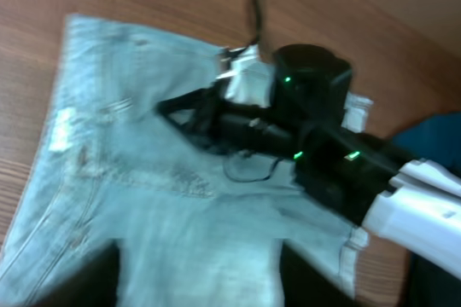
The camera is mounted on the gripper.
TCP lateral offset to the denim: Left 10 cm.
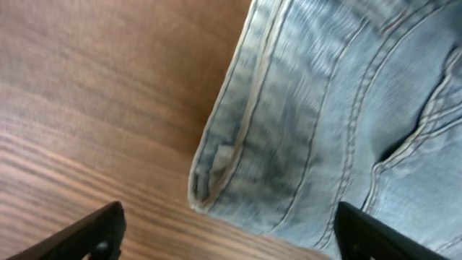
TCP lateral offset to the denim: Right 7 cm.
